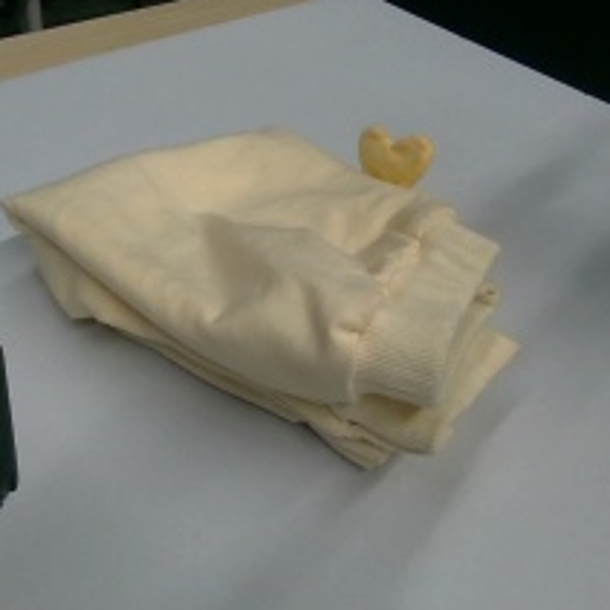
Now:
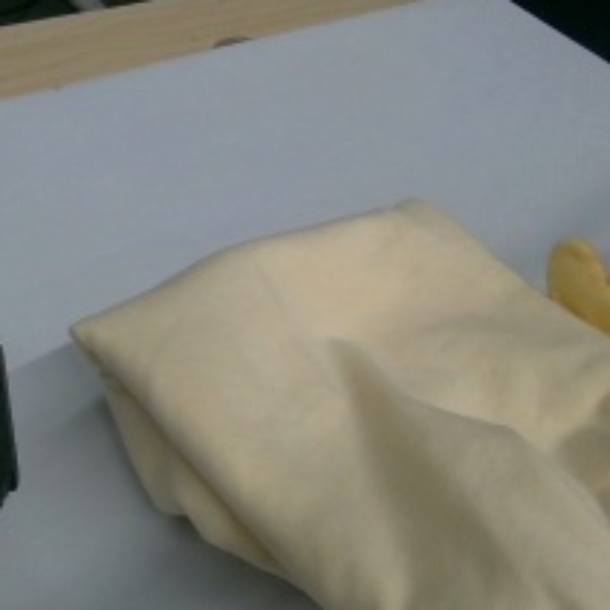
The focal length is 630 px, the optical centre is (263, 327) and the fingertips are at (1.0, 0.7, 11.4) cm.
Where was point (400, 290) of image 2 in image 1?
[251, 178]
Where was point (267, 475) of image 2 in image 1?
[132, 263]
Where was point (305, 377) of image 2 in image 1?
[172, 226]
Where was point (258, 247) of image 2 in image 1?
[141, 154]
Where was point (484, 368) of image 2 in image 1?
[307, 215]
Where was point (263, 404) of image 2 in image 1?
[138, 236]
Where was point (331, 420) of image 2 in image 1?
[189, 248]
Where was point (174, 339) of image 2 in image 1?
[73, 200]
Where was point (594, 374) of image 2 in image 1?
[380, 206]
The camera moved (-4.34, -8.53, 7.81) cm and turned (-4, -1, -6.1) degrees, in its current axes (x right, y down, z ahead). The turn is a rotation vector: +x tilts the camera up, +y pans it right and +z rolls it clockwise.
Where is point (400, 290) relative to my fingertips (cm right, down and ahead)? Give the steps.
Same point in image 1: (251, 178)
Lens distortion: small
Corrected for the turn = (251, 178) rotated by (4, 1, 6.1) degrees = (280, 131)
Parallax in y = 131 - 290 = -159 px
Pixels from centre = 131 - 327 = -196 px
Depth = (focal length · move down - pixels from centre · move ahead) / parallax = (630 · (-8.53) - (-196) · 7.81) / (-159) = (-5373.9 - (-1530.76)) / (-159) = -3843.14 / (-159) = 24.2 cm
Right of the camera = (x - centre x) · depth / focal length = (400 - 263) · 24.2 / 630 = 5.3 cm
Down from the camera = (y - centre y) · depth / focal length = (290 - 327) · 24.2 / 630 = -1.4 cm
Offset = (right, down, depth) - fingertips = (5.3, -1.4, 24.2) - (1.0, 0.7, 11.4) = (4.3, -2.1, 12.8) cm
If I closed now, would that point be between the fingertips? no
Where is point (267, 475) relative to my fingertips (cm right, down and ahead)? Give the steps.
Same point in image 1: (132, 263)
Lens distortion: small
Corrected for the turn = (132, 263) rotated by (4, 1, 6.1) degrees = (152, 205)
Parallax in y = 205 - 475 = -270 px
Pixels from centre = 205 - 327 = -122 px
Depth = (focal length · move down - pixels from centre · move ahead) / parallax = (630 · (-8.53) - (-122) · 7.81) / (-270) = (-5373.9 - (-952.82)) / (-270) = -4421.08 / (-270) = 16.4 cm
Right of the camera = (x - centre x) · depth / focal length = (267 - 263) · 16.4 / 630 = 0.1 cm
Down from the camera = (y - centre y) · depth / focal length = (475 - 327) · 16.4 / 630 = 3.9 cm
Offset = (right, down, depth) - fingertips = (0.1, 3.9, 16.4) - (1.0, 0.7, 11.4) = (-0.9, 3.2, 5.0) cm
If I closed now, would that point be between the fingertips? no
